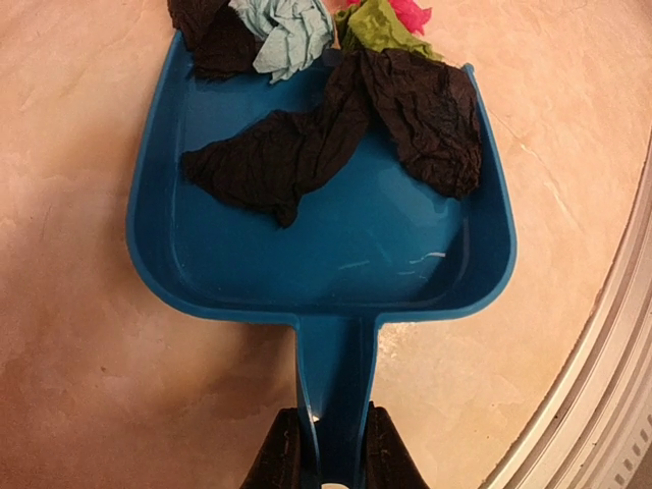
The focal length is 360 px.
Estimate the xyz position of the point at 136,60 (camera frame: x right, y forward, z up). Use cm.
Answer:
(-7.9, 12.2, 7.7)

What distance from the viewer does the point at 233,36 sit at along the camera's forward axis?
11.3cm

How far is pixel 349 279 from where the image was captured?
112 millimetres

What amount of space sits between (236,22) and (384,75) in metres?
0.059

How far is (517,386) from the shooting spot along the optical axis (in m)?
0.135

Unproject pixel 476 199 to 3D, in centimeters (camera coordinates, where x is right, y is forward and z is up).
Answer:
(5.1, 11.6, 1.6)

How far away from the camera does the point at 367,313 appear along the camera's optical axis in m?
0.088

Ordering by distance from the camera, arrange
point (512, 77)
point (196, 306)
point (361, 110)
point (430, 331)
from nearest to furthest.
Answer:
point (196, 306) < point (361, 110) < point (430, 331) < point (512, 77)

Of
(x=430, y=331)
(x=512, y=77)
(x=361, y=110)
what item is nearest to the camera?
(x=361, y=110)

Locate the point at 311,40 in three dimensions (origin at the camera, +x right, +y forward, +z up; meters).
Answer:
(-0.005, 0.108, 0.069)

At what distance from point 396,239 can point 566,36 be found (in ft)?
0.651

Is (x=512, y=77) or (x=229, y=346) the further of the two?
(x=512, y=77)

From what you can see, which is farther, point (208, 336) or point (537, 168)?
point (537, 168)

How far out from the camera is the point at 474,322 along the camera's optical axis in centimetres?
13.4

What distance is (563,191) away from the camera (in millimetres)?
151

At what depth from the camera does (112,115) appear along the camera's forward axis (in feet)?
0.386

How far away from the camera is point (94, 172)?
0.375ft

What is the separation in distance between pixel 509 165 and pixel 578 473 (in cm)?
17.0

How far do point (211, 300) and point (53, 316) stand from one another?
0.227 feet

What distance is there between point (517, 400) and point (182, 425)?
0.138 m

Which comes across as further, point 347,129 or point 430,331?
point 430,331

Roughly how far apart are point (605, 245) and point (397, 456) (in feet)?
0.554

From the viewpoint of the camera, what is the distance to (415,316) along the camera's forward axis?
0.282 ft
